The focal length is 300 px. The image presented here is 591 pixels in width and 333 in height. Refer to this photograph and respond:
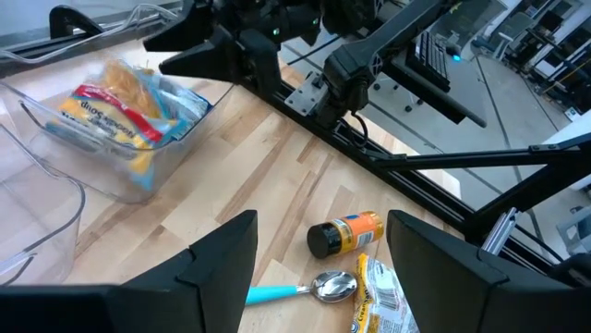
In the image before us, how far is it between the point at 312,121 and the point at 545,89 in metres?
5.767

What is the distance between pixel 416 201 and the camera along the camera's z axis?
23.01 inches

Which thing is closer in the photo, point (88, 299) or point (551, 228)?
point (88, 299)

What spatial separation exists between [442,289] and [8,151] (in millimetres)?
425

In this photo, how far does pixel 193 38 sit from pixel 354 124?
0.392 m

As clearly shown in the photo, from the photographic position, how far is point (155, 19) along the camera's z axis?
1.794 feet

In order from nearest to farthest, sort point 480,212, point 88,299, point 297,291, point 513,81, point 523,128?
point 88,299 → point 297,291 → point 480,212 → point 523,128 → point 513,81

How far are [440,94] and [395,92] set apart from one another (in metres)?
2.409

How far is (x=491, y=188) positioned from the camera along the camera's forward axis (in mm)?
2716

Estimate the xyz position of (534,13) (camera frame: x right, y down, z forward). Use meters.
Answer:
(3.437, -2.267, 4.308)

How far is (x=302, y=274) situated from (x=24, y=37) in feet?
1.682

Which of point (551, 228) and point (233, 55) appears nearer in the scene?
point (233, 55)

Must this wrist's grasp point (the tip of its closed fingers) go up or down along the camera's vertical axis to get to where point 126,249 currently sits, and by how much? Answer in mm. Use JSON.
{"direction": "down", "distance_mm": 63}

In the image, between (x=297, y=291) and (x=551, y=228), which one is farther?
(x=551, y=228)

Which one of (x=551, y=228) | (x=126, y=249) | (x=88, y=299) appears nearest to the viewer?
(x=88, y=299)

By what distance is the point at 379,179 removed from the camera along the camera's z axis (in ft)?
1.913

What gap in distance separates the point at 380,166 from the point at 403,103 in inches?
108.11

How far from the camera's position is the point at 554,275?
59.7cm

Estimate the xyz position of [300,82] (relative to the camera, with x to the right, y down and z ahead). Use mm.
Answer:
(6, -193, 668)

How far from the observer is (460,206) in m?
0.601

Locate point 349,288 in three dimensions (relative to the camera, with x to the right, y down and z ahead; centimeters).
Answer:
(6.4, 14.7, 36.9)

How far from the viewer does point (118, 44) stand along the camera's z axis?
19.48 inches

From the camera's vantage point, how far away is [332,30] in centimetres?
39.7

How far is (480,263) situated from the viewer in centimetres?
6.6

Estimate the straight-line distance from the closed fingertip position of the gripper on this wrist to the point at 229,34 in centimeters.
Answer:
25.2

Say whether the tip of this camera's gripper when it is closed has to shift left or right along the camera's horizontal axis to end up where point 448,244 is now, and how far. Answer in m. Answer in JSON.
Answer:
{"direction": "right", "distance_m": 0.029}

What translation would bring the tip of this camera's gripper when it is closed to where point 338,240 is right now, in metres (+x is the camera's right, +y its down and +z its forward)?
(0.042, 0.073, 0.274)
